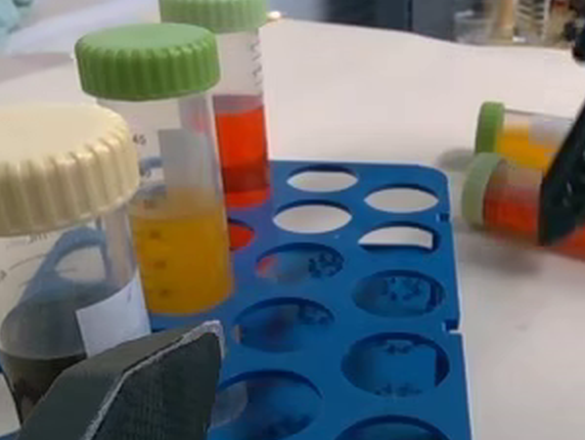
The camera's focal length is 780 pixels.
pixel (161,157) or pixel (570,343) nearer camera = pixel (161,157)
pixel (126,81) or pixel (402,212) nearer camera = pixel (126,81)
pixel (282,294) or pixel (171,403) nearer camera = pixel (171,403)
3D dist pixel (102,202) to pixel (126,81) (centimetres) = 6
